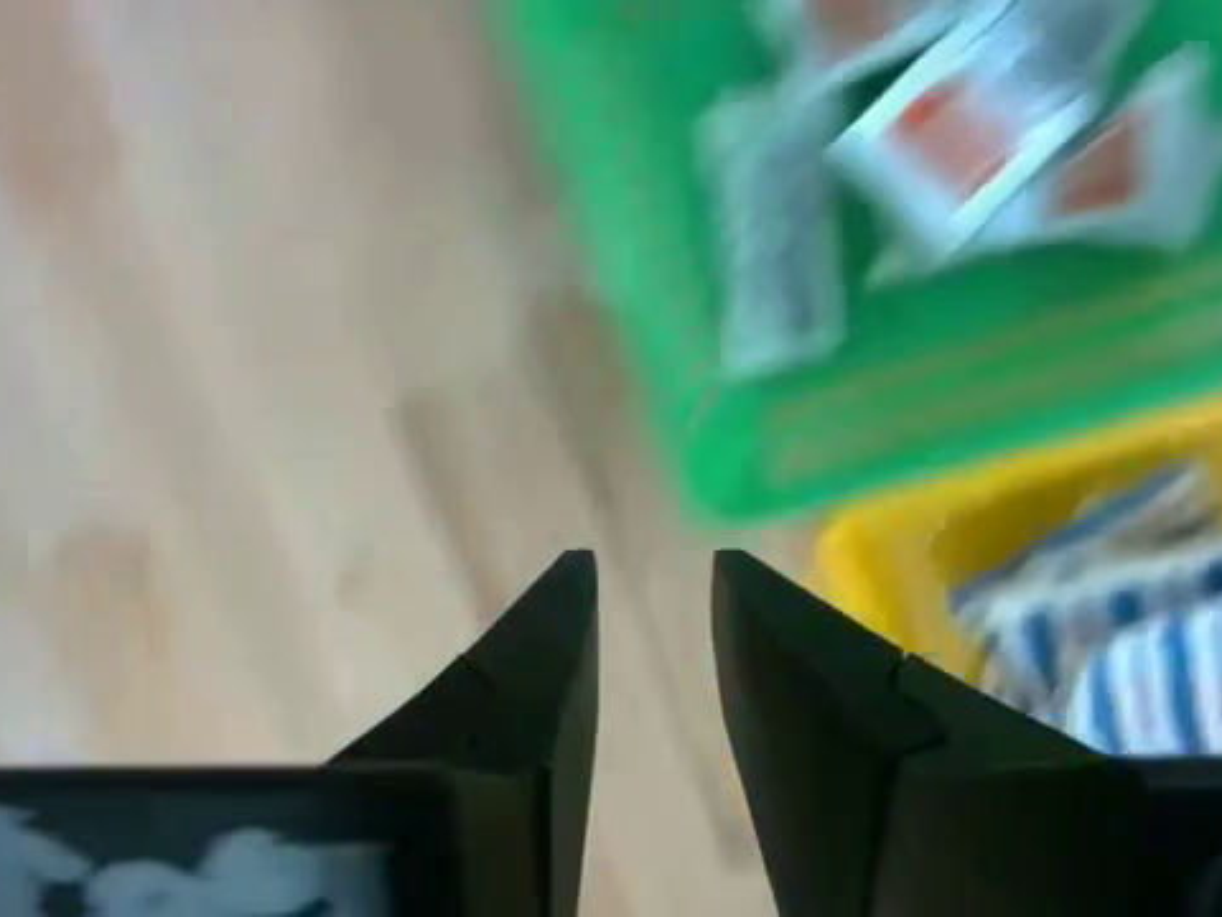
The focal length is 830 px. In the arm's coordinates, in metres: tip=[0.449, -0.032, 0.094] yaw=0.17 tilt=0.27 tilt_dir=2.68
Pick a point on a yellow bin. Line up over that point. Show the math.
Yellow bin: pixel (1172, 612)
Going straight down, the gripper lands at: (725, 454)
Offset right in the image ≈ 0.093 m
Offset up in the image ≈ -0.025 m
Image right, in the arm's axes = (cos(yaw), sin(yaw)) = (cos(0.17), sin(0.17)) = (0.986, 0.169)
Image up, in the arm's axes = (-sin(yaw), cos(yaw)) = (-0.169, 0.986)
Move = offset right * image right + offset up * image up = 0.093 * (0.986, 0.169) + (-0.025) * (-0.169, 0.986) = (0.096, -0.009) m
New position = tip + move = (0.449, -0.032) + (0.096, -0.009) = (0.545, -0.041) m
Length of the move = sqrt(0.096^2 + (-0.009)^2) = 0.096 m
Lined up before the move (within 0.02 m)? 0.096 >= 0.02, so no
